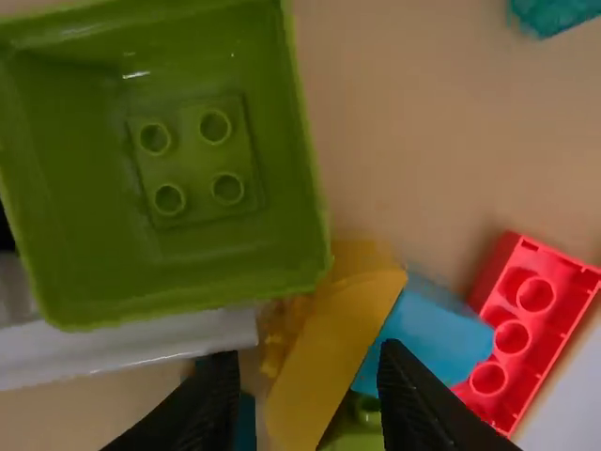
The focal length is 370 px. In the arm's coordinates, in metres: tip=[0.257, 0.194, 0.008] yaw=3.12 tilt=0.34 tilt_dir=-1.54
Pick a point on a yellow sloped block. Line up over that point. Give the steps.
Yellow sloped block: pixel (324, 362)
Where the gripper would land: (310, 353)
Error right in the picture ≈ 0.003 m
Error up in the picture ≈ -0.003 m
Picture right, in the arm's axes = (cos(yaw), sin(yaw)) = (cos(3.12), sin(3.12)) = (-1.000, 0.022)
Picture up, in the arm's axes = (-sin(yaw), cos(yaw)) = (-0.022, -1.000)
Move = error right × picture right + error up × picture up = 0.003 × (-1.000, 0.022) + (-0.003) × (-0.022, -1.000) = (-0.003, 0.003) m
Target = tip + move = (0.257, 0.194) + (-0.003, 0.003) = (0.254, 0.197) m
Length of the move = √((-0.003)² + 0.003²) = 0.004 m
Lined up already (within 0.02 m)? 0.004 < 0.02, so yes
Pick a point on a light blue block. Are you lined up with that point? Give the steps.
Light blue block: pixel (431, 328)
Where the gripper would land: (310, 353)
Error right in the picture ≈ 0.033 m
Error up in the picture ≈ 0.007 m
Picture right, in the arm's axes = (cos(yaw), sin(yaw)) = (cos(3.12), sin(3.12)) = (-1.000, 0.022)
Picture up, in the arm's axes = (-sin(yaw), cos(yaw)) = (-0.022, -1.000)
Move = error right × picture right + error up × picture up = 0.033 × (-1.000, 0.022) + 0.007 × (-0.022, -1.000) = (-0.033, -0.006) m
Target = tip + move = (0.257, 0.194) + (-0.033, -0.006) = (0.224, 0.188) m
Length of the move = √((-0.033)² + (-0.006)²) = 0.034 m
Lined up (within 0.02 m)? 0.034 ≥ 0.02, so no
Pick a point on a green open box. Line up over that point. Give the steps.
Green open box: pixel (169, 189)
Where the gripper would land: (310, 353)
Error right in the picture ≈ -0.043 m
Error up in the picture ≈ 0.044 m
Picture right, in the arm's axes = (cos(yaw), sin(yaw)) = (cos(3.12), sin(3.12)) = (-1.000, 0.022)
Picture up, in the arm's axes = (-sin(yaw), cos(yaw)) = (-0.022, -1.000)
Move = error right × picture right + error up × picture up = -0.043 × (-1.000, 0.022) + 0.044 × (-0.022, -1.000) = (0.042, -0.045) m
Target = tip + move = (0.257, 0.194) + (0.042, -0.045) = (0.299, 0.149) m
Length of the move = √(0.042² + (-0.045)²) = 0.062 m
Lined up already (within 0.02 m)? 0.062 ≥ 0.02, so no
